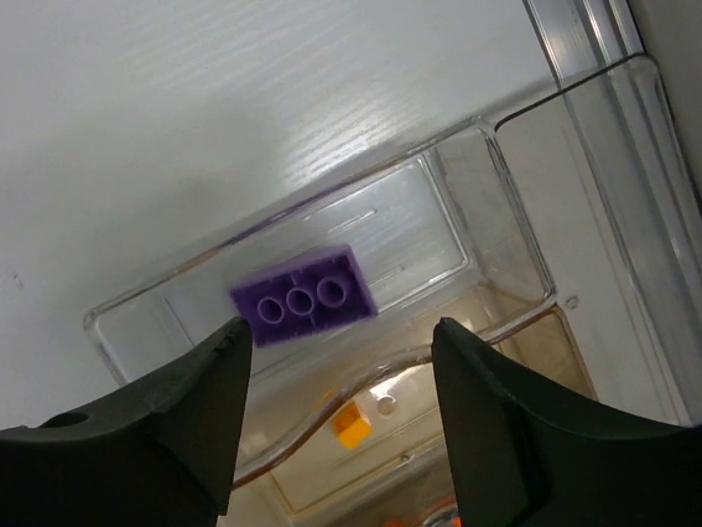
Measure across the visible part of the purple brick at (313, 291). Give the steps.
Physical size ≈ 5.8 cm
Edges: (240, 314), (362, 277)
Apparent size = sqrt((362 - 240)^2 + (314 - 277)^2) = 127 px
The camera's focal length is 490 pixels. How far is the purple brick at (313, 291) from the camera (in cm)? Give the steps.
Depth = focal length * physical size / apparent size = 490 * 5.8 / 127 = 22.4 cm
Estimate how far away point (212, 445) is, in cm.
10.5
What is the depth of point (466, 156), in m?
0.242
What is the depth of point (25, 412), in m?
0.224
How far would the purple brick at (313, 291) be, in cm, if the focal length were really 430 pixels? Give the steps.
Depth = focal length * physical size / apparent size = 430 * 5.8 / 127 = 19.6 cm
